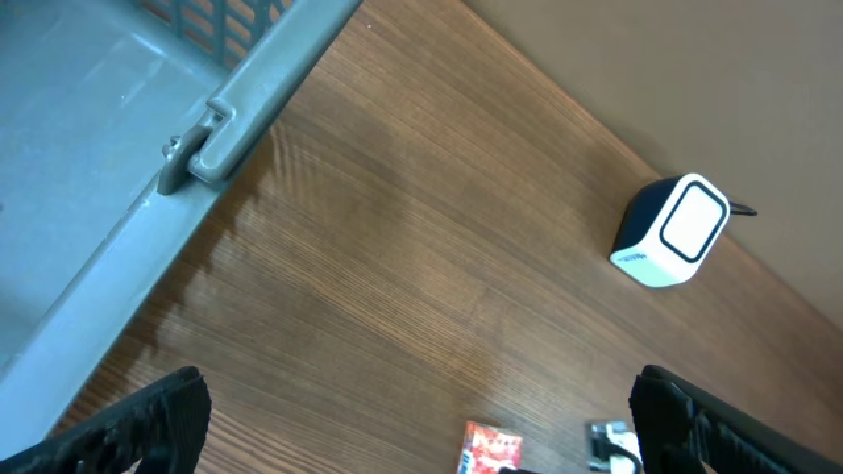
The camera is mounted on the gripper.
> The red packet is how far from the camera, in m? Number only.
0.437
> I need to center on the red packet. Shift left or right?
right
